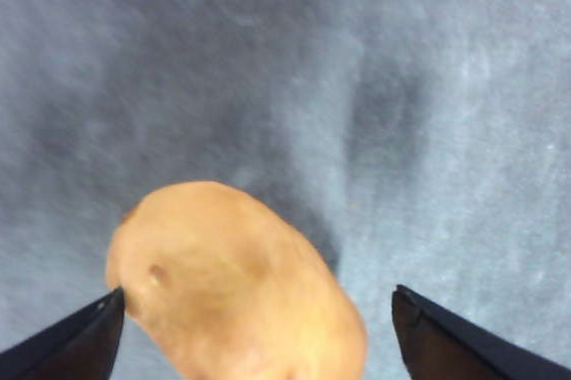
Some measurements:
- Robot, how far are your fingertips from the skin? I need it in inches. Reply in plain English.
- Looks like 0.4 inches.
